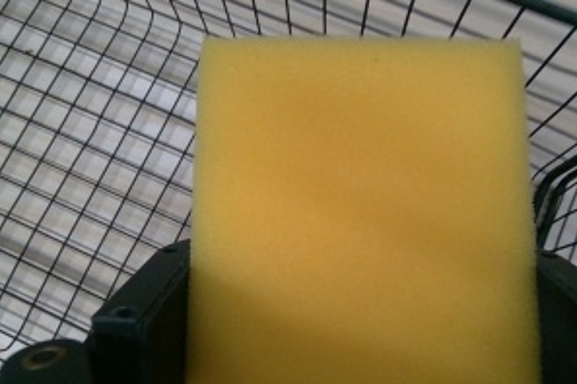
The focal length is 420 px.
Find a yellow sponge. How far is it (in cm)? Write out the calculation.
Pixel: (356, 262)
Edge pixels: (191, 252), (533, 252)
Apparent size = 533 - 191 = 342 px
Actual size ≈ 6.5 cm
Distance = focal length * actual size / apparent size = 420 * 6.5 / 342 = 8.0 cm
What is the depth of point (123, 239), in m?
0.168
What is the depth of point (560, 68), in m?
0.170
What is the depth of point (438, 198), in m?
0.080
